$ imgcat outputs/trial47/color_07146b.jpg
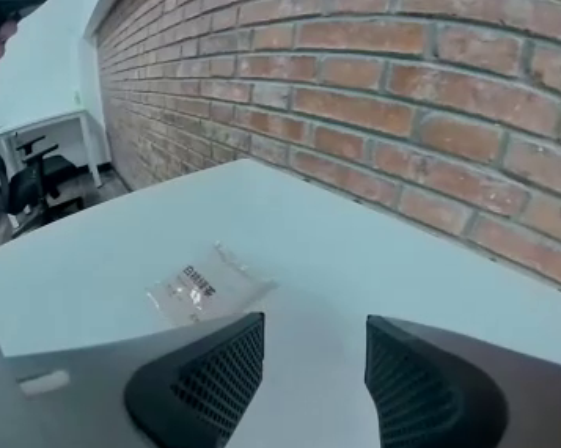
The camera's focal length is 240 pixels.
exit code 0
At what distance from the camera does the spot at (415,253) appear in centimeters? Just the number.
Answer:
28.7
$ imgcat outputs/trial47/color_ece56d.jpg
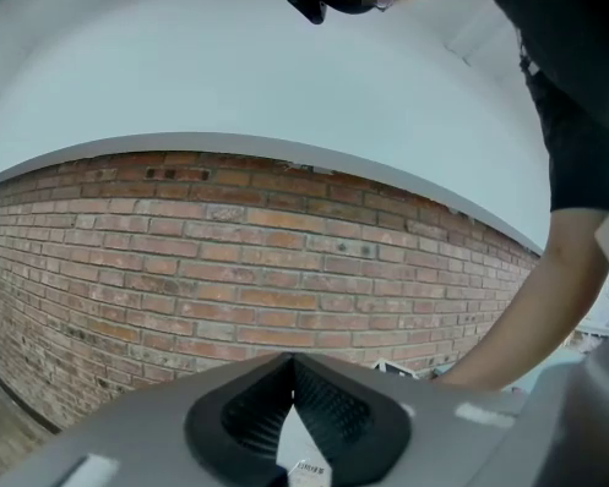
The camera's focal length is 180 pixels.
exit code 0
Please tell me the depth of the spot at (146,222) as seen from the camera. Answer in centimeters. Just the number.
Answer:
44.9
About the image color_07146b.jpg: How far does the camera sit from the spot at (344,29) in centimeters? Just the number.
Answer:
28.3
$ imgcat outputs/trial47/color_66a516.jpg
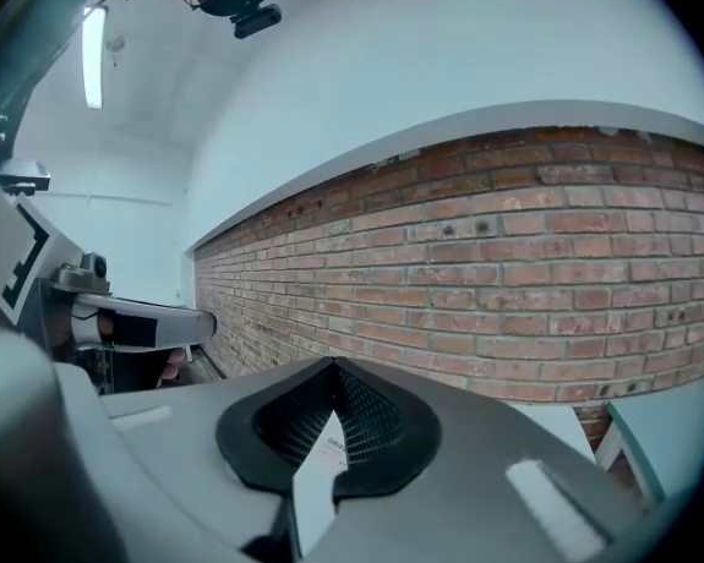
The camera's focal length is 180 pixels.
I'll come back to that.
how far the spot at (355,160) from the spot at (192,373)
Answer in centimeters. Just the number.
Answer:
240.6
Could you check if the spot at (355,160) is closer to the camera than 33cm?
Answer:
No
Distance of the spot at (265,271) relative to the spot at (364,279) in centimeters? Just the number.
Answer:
59.3
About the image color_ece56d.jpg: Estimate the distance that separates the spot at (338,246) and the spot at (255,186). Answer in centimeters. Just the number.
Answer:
30.6
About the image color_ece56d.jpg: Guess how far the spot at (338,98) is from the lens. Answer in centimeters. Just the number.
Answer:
46.9
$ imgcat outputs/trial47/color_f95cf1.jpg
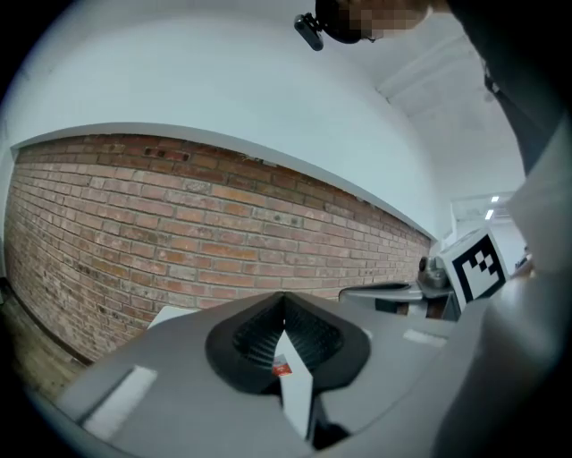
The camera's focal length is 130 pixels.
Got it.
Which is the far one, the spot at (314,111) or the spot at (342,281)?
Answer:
spot at (342,281)
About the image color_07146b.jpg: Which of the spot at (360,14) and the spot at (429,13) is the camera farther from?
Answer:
spot at (360,14)
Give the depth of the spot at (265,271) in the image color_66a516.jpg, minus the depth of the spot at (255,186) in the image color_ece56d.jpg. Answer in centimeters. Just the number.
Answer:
37.2
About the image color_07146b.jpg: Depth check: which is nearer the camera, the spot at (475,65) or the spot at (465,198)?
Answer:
spot at (475,65)
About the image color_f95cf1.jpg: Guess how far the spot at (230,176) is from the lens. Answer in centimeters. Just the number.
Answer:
51.1
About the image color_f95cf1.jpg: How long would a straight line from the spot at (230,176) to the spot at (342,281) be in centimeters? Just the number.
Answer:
79.7
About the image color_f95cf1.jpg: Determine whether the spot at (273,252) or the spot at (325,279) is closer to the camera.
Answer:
spot at (273,252)
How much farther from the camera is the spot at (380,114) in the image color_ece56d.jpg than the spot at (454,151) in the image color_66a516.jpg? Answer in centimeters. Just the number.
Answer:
10.4
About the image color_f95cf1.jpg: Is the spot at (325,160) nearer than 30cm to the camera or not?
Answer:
No
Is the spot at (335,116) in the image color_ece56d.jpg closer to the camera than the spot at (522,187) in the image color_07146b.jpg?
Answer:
No
